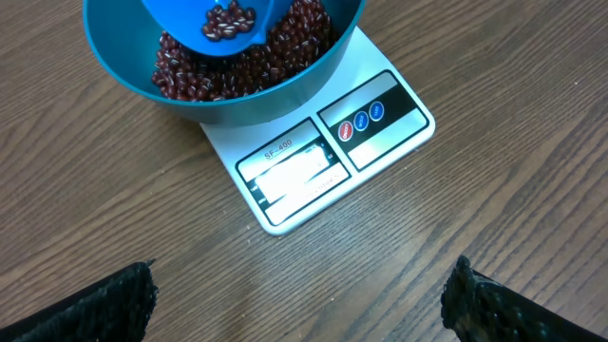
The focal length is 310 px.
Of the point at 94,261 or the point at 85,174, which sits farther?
the point at 85,174

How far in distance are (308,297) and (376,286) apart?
0.159 ft

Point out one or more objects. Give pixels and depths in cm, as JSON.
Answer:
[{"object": "scale", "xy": [304, 171], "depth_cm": 22.7}]

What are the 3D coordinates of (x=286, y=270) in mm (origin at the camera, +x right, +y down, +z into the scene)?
(-13, 71, 223)

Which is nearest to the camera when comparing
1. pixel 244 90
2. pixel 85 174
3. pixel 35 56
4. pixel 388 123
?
pixel 244 90

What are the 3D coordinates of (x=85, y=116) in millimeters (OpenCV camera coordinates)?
(-200, -51, 277)

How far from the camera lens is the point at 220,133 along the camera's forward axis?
24.0 centimetres

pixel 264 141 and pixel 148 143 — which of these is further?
pixel 148 143

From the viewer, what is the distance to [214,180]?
0.816 ft

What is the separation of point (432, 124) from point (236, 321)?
20.2cm

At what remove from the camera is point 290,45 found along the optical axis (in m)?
0.218

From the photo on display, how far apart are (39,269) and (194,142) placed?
153mm

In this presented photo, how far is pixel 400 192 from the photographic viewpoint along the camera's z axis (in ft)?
0.765

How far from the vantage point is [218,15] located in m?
0.212

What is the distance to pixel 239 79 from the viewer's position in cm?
20.9

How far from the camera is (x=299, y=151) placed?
9.06 inches

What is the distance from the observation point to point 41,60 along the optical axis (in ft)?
0.990

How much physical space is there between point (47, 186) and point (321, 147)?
0.234 m
